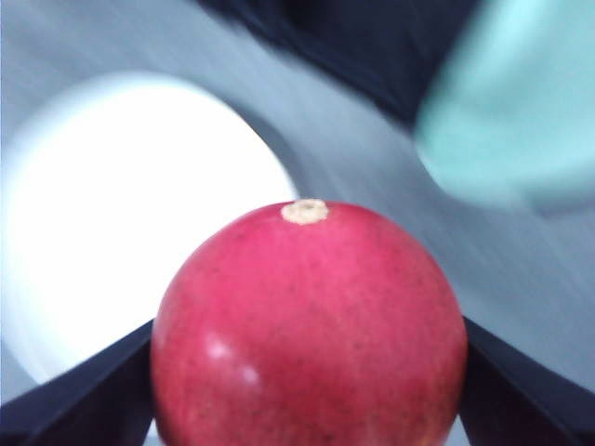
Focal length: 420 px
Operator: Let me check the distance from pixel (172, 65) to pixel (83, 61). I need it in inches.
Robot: 2.7 in
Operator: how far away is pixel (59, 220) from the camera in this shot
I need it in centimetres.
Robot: 28.6 cm
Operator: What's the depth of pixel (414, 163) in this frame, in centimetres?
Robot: 26.4 cm
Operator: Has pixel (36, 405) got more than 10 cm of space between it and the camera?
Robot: nope
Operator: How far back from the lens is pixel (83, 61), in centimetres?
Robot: 30.7 cm
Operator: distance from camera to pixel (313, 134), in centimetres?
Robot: 27.5 cm
